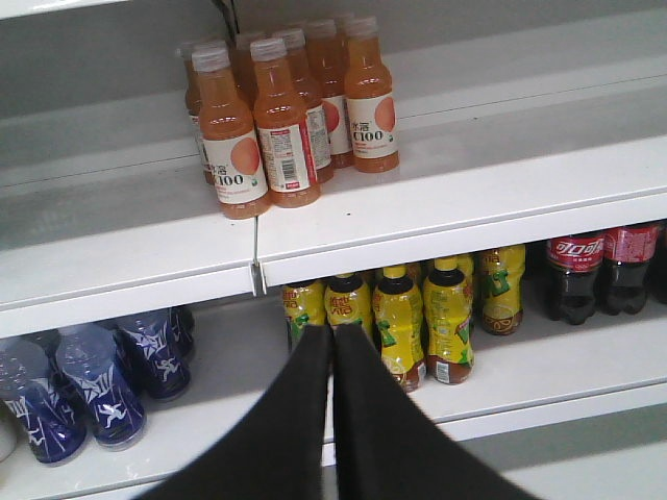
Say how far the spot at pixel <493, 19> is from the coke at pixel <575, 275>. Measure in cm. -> 40.8 centimetres
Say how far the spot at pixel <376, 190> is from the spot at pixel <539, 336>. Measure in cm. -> 37.3 centimetres
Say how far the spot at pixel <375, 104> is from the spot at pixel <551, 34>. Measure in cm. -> 35.1 centimetres
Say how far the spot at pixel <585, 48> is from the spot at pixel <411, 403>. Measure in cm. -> 89.9 centimetres
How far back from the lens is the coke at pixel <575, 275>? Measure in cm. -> 77.4 centimetres
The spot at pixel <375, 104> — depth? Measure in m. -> 0.668 metres
